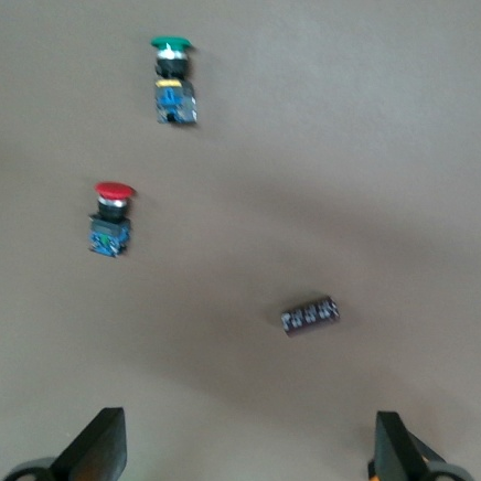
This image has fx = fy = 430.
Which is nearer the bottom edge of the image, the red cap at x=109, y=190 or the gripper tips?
The gripper tips.
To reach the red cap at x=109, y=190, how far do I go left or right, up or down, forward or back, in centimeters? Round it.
Left: 17 centimeters / up: 11 centimeters / forward: 31 centimeters.
